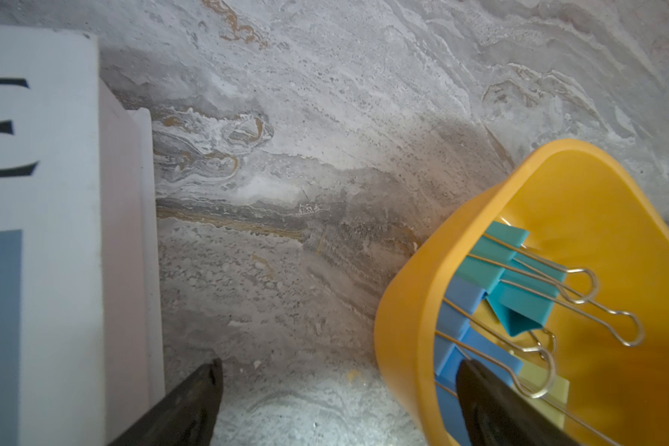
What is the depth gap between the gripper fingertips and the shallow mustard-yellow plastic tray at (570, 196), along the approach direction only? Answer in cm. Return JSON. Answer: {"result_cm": 6.4}
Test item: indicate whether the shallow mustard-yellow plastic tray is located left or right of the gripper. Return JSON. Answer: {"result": "right"}
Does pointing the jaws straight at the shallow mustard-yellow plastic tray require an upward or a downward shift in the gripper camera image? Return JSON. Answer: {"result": "up"}
